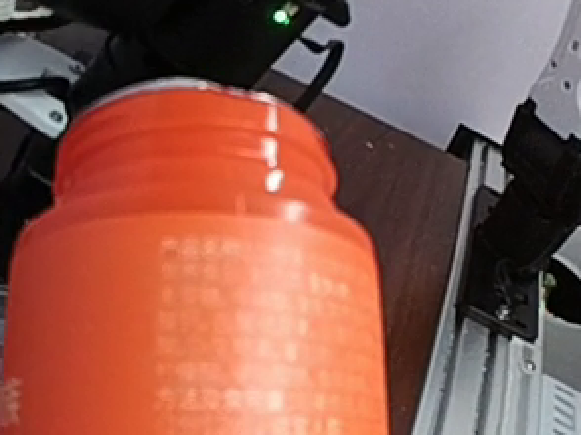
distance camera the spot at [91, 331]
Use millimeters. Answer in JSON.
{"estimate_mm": 67}
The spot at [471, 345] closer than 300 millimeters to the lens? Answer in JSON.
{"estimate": false}
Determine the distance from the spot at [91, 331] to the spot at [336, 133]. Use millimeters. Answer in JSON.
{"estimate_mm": 584}
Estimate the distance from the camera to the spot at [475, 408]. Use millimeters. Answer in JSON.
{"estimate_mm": 420}
